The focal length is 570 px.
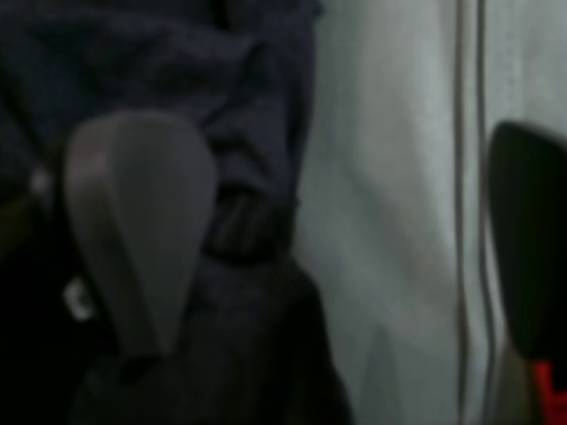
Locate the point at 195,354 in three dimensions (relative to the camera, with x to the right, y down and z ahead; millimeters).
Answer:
(-22, 37, 150)

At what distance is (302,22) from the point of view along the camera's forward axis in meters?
0.168

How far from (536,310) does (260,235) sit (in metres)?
0.079

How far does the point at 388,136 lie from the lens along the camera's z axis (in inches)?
7.15

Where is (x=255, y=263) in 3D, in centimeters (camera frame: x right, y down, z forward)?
(-0.7, 1.3, 15.0)

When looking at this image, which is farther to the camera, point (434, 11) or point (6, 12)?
point (434, 11)

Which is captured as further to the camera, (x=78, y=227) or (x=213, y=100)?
(x=213, y=100)

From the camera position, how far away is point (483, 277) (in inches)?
6.93

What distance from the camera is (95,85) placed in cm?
16.1

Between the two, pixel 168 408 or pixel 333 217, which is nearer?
pixel 168 408

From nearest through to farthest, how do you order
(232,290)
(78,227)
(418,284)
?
(78,227)
(232,290)
(418,284)

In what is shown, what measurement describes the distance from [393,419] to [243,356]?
2.44 inches

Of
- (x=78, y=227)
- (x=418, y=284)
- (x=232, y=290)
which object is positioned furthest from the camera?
(x=418, y=284)

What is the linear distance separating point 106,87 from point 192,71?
25 mm

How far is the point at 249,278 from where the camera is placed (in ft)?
0.485

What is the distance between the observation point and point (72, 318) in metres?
0.083

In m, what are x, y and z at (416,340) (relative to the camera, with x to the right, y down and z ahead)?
(0.043, 0.041, 0.178)

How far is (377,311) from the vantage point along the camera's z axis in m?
0.179

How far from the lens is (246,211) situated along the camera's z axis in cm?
15.0

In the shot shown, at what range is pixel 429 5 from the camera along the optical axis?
0.599ft

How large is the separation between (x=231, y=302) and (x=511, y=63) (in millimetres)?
118

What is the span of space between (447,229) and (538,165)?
0.098 m

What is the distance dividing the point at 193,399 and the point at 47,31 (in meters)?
0.104
